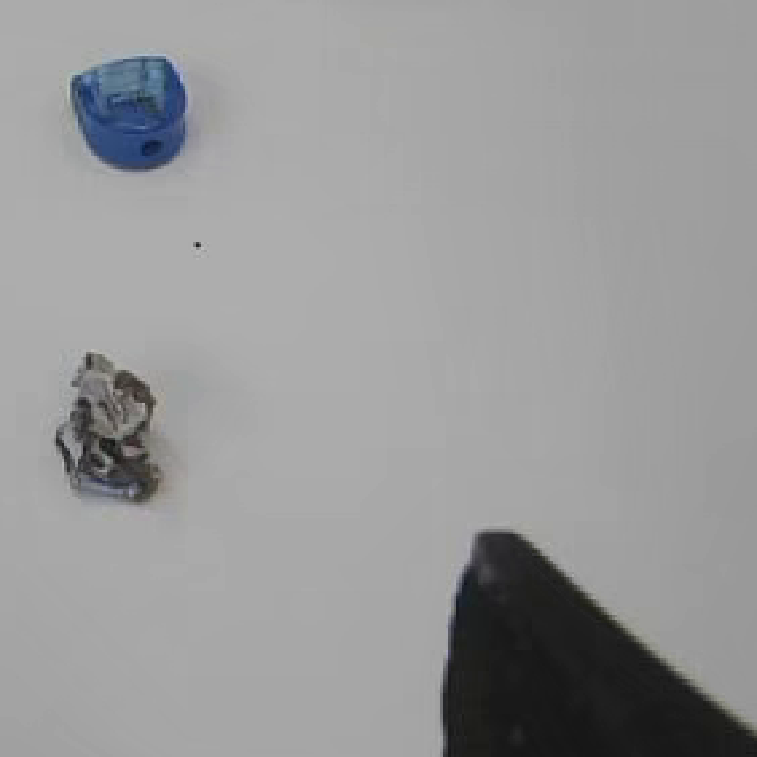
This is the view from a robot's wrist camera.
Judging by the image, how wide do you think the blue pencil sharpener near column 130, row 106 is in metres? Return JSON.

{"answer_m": 0.04}

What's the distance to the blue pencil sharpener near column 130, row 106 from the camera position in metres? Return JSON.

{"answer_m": 0.44}

